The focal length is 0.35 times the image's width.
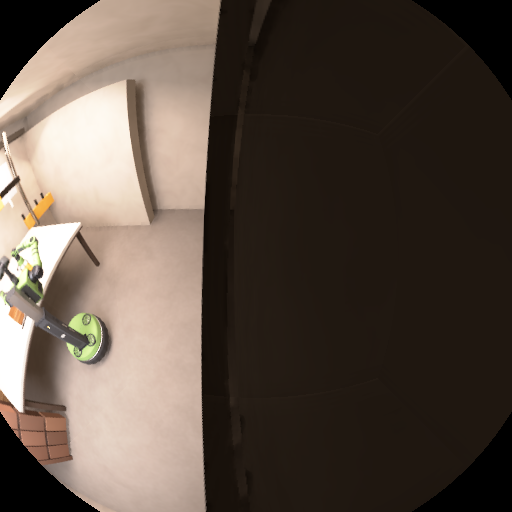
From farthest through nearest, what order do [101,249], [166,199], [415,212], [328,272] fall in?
[166,199], [101,249], [328,272], [415,212]

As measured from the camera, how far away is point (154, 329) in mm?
1577

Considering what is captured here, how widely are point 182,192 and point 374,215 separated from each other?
9.938 ft

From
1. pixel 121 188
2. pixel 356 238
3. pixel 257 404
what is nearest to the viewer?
pixel 356 238

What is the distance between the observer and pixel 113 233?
2.318 m

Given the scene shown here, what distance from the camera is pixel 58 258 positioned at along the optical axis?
1.065 meters

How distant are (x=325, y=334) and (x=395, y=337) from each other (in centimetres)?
7.2

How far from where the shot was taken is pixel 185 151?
6.990 feet

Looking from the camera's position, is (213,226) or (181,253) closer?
(213,226)

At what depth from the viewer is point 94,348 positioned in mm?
1087

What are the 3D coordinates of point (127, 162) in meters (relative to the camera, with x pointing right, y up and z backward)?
(-1.658, 1.206, -1.694)

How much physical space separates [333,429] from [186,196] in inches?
122.08

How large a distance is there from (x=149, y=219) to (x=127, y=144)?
1.252m

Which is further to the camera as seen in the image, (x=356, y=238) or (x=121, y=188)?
(x=121, y=188)

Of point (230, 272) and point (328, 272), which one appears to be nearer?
point (328, 272)

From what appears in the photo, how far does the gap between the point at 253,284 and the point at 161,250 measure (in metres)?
2.160

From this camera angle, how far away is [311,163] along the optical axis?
0.160 m

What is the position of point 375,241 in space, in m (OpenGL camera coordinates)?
(0.065, 0.008, -0.084)

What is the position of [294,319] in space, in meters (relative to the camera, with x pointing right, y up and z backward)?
(0.045, -0.074, -0.199)

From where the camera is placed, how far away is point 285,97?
0.225m

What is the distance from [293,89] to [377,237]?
0.862ft

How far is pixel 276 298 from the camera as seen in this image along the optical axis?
0.280 meters

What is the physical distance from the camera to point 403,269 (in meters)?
0.064
